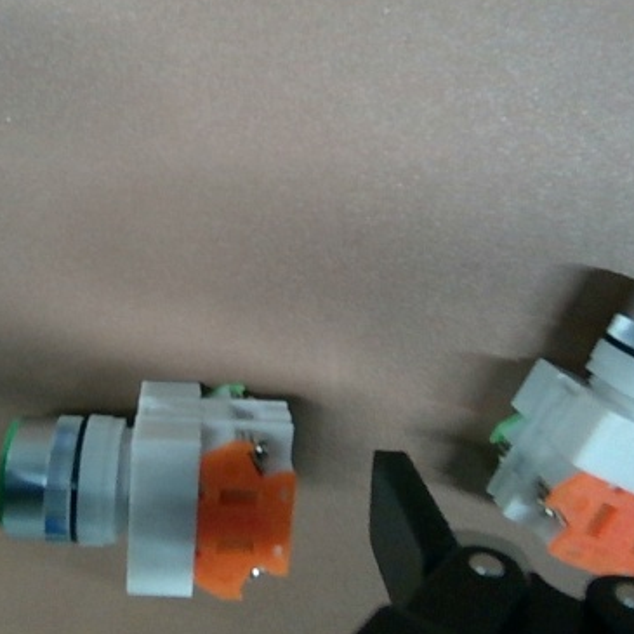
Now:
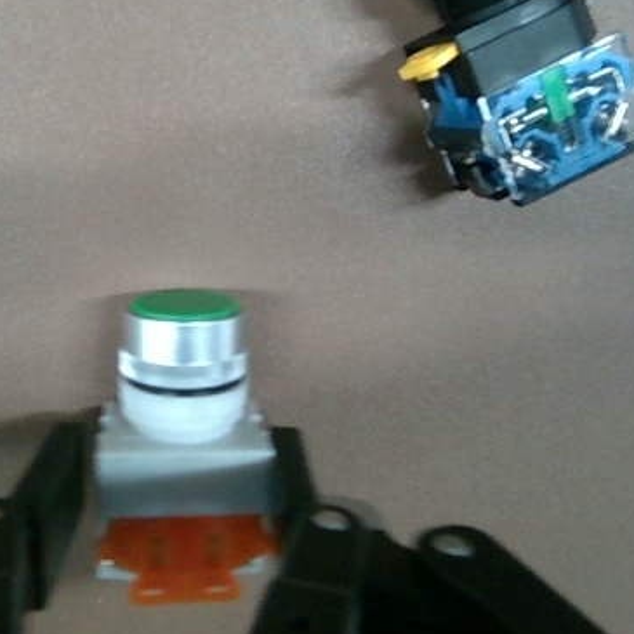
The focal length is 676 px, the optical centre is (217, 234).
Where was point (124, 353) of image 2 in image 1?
[620, 318]
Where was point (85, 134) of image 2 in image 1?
[618, 99]
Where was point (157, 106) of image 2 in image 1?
out of view
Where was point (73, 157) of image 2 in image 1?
[597, 115]
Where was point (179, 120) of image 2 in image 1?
out of view
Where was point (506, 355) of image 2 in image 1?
out of view
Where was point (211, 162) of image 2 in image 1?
out of view
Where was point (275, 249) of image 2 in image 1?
out of view
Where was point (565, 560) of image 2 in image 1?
out of view
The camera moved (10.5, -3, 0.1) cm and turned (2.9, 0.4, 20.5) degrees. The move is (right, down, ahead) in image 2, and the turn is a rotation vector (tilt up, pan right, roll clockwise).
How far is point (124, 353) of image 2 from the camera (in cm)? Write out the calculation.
In image 1: (620, 318)
Lens distortion: small
With the camera's turn undone = (620, 318) rotated by (-2.9, -0.4, -20.5) degrees = (624, 206)
Disparity in x = 624 - 124 = 500 px
Pixels from centre = 624 - 217 = 407 px
Depth = (focal length · move right - pixels from centre · move ahead) / disparity = (676 · 10.5 - 407 · 0.1) / 500 = (7098 - 40.7) / 500 = 7057.3 / 500 = 14.1 cm
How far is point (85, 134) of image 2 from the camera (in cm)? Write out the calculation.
In image 1: (618, 99)
Lens distortion: small
With the camera's turn undone = (618, 99) rotated by (-2.9, -0.4, -20.5) degrees = (541, 6)
Disparity in x = 541 - 85 = 456 px
Pixels from centre = 541 - 217 = 324 px
Depth = (focal length · move right - pixels from centre · move ahead) / disparity = (676 · 10.5 - 324 · 0.1) / 456 = (7098 - 32.4) / 456 = 7065.6 / 456 = 15.5 cm
